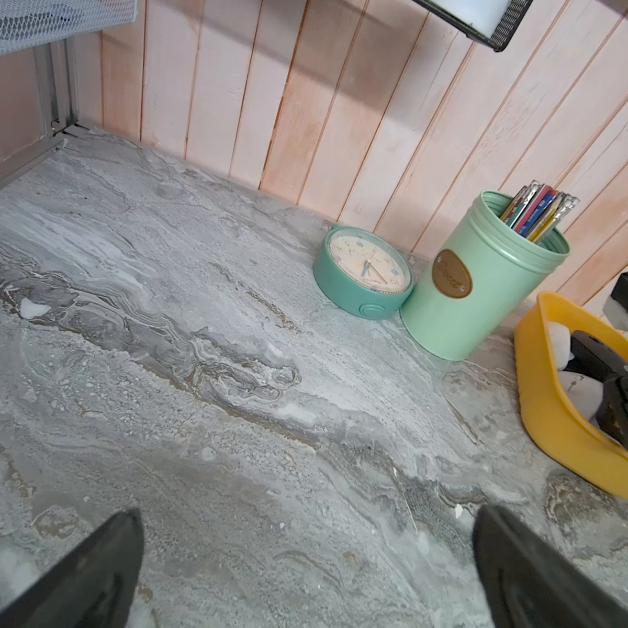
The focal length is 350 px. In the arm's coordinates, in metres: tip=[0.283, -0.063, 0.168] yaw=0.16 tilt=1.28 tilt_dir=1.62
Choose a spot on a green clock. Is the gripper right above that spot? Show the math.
Green clock: pixel (360, 269)
Where the gripper would land: (214, 615)
Gap right in the image ~ 0.110 m
Gap up in the image ~ 0.305 m
Image right, in the arm's axes = (cos(yaw), sin(yaw)) = (cos(0.16), sin(0.16)) = (0.987, 0.159)
Image up, in the arm's axes = (-sin(yaw), cos(yaw)) = (-0.159, 0.987)
Move = gap right * image right + gap up * image up = 0.110 * (0.987, 0.159) + 0.305 * (-0.159, 0.987) = (0.060, 0.319) m
Goal = tip + move = (0.283, -0.063) + (0.060, 0.319) = (0.343, 0.256) m
Distance to move = sqrt(0.060**2 + 0.319**2) = 0.325 m
Lined up (within 0.02 m)? 0.325 >= 0.02, so no
